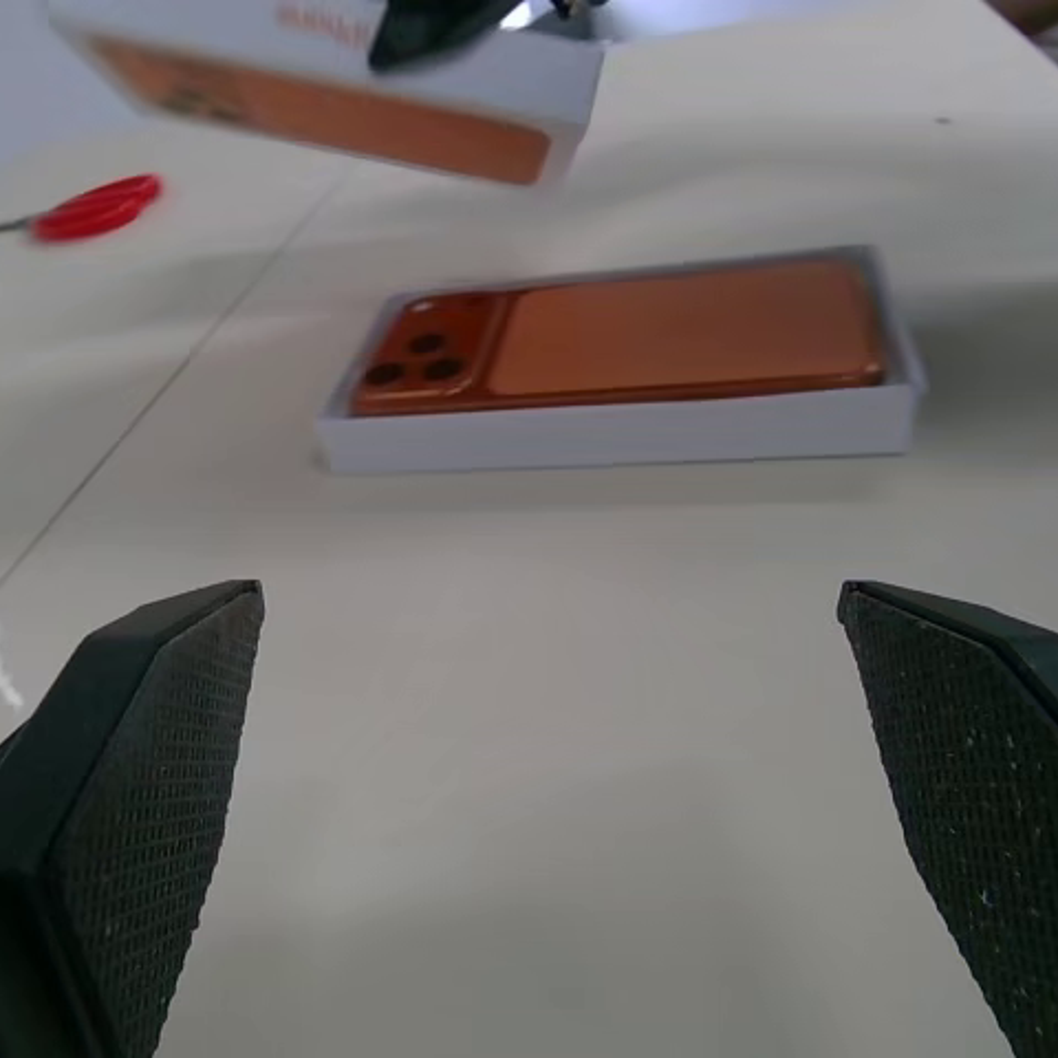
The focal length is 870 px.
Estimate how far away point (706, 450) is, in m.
0.25
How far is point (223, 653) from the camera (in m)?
0.09
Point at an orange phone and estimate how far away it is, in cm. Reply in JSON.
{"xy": [571, 320], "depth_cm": 28.3}
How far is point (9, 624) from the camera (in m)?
0.26
